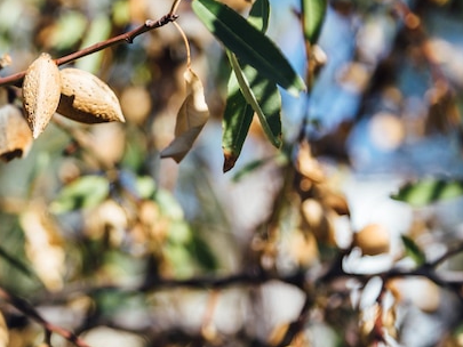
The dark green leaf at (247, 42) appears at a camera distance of 39.2cm.
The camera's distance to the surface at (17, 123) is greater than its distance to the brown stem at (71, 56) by 5.8cm.
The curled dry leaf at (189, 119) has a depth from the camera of 39.4cm.
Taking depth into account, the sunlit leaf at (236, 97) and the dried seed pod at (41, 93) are 8.5cm apart.
